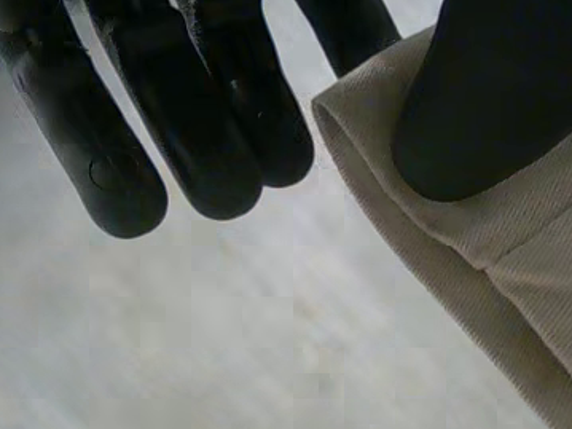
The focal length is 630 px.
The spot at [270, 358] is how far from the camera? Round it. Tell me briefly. Its depth is about 25 inches.
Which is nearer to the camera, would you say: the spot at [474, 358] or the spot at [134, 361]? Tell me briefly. Pretty sure it's the spot at [474, 358].
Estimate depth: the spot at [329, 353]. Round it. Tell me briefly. Close to 25 inches.
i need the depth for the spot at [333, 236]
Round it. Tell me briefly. It's roughly 28 inches from the lens.
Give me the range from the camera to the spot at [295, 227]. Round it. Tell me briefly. Looks like 29 inches.
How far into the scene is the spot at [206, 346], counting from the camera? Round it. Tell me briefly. Somewhere near 27 inches.
